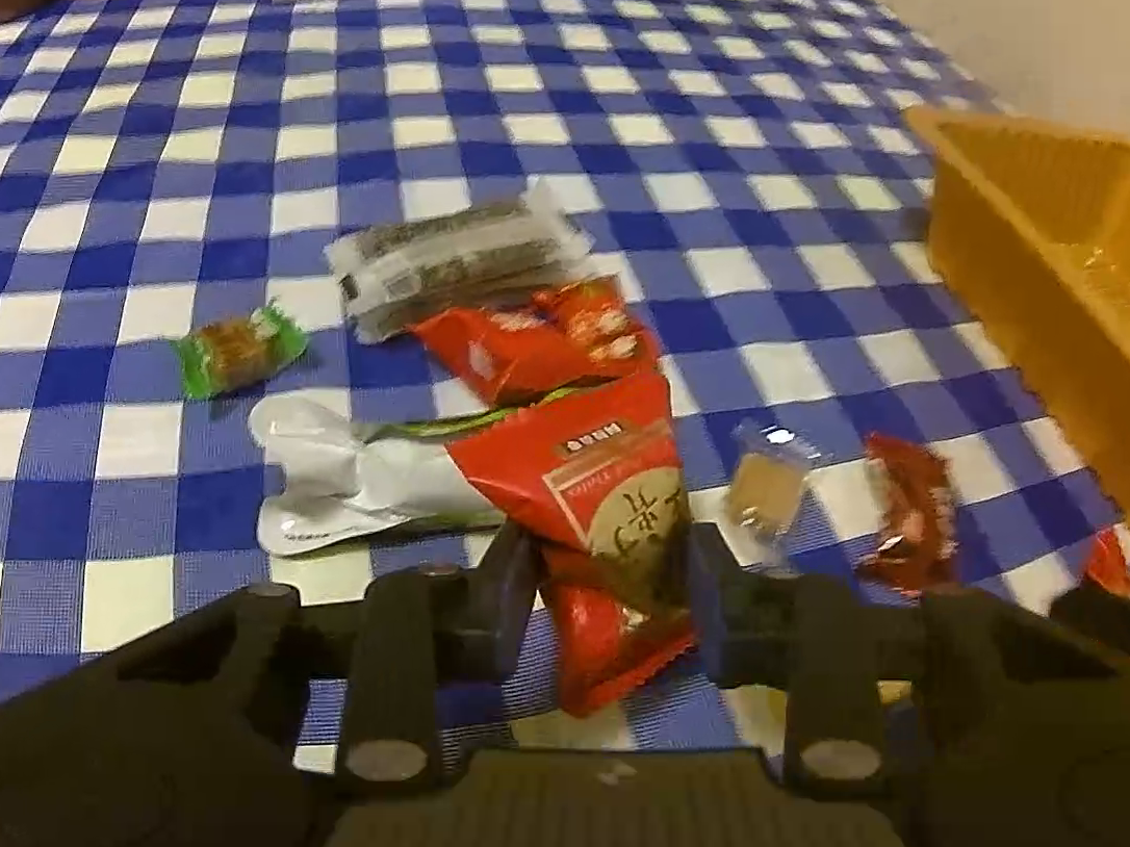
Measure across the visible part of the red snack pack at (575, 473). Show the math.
Physical size ≈ 4.0 cm
Opposite edges: (553, 401), (611, 590)
Size in pixels = √((611 − 553)² + (590 − 401)²) = 198 px
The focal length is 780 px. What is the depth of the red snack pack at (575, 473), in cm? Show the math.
Depth = focal length × physical size / size in pixels = 780 × 4.0 / 198 = 15.8 cm
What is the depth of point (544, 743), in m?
0.168
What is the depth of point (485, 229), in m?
0.266
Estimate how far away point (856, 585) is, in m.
0.214
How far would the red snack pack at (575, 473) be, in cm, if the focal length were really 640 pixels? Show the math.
Depth = focal length × physical size / size in pixels = 640 × 4.0 / 198 = 12.9 cm
